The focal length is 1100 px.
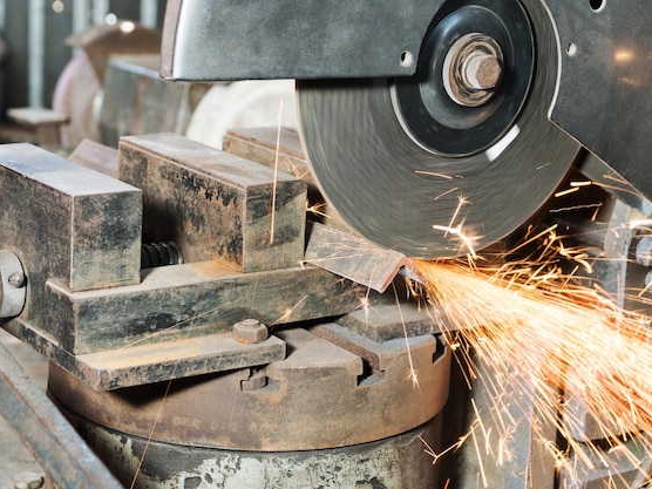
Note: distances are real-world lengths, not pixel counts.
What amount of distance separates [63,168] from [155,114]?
2.54 m

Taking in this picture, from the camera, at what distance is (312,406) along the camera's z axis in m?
2.10

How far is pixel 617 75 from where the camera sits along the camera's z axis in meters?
2.13

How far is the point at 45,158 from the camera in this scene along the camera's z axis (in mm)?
2262

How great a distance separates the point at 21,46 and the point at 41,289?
21.1 ft

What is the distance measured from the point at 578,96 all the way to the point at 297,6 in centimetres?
58

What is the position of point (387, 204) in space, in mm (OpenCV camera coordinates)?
(120, -77, 2135)

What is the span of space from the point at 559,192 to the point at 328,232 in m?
0.59

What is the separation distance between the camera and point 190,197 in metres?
2.26

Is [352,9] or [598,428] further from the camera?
[598,428]

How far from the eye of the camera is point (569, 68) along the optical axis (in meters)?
2.08

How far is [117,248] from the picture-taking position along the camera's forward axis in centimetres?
201

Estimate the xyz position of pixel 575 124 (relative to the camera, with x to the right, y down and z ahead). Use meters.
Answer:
(0.48, -0.23, 2.10)

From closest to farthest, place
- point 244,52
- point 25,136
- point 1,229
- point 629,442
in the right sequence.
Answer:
point 244,52 → point 1,229 → point 629,442 → point 25,136

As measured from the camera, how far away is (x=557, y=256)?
257 cm

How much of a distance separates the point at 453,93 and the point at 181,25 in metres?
0.58

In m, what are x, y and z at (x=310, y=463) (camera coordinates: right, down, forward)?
(-0.03, 0.42, 2.12)

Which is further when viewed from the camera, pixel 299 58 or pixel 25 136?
pixel 25 136

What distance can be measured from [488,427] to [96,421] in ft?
3.16

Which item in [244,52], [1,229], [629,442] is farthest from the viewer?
[629,442]

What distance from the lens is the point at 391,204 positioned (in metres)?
2.14

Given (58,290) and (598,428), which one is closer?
(58,290)

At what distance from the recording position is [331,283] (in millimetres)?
2215
